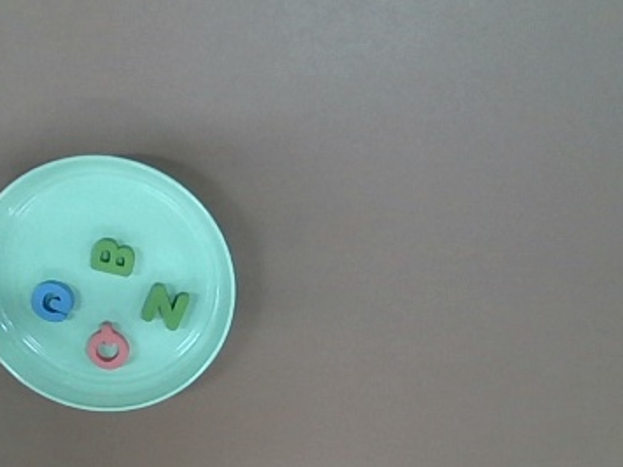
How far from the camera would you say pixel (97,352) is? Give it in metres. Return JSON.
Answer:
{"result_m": 0.515}
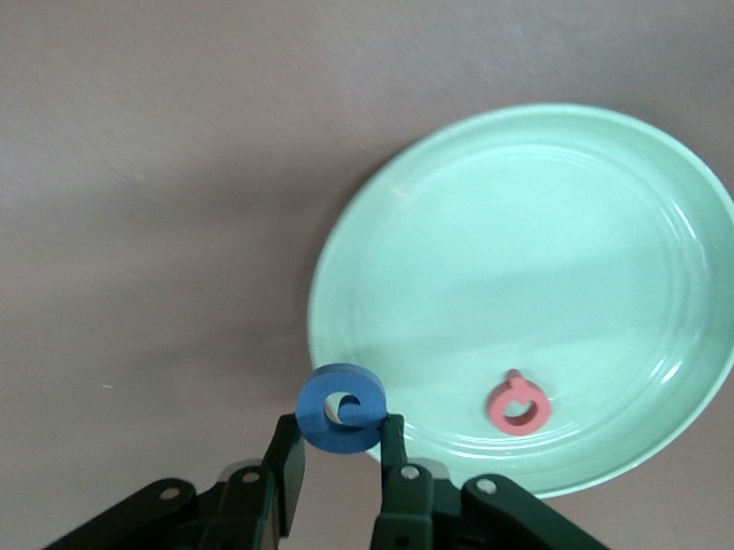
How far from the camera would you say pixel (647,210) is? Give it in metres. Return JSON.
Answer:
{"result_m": 0.204}
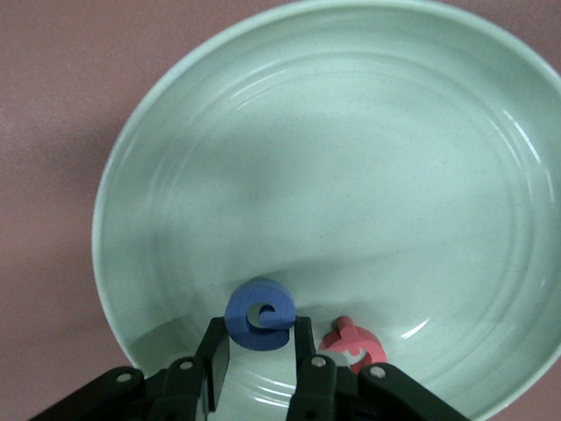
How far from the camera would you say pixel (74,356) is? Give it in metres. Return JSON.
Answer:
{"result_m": 0.179}
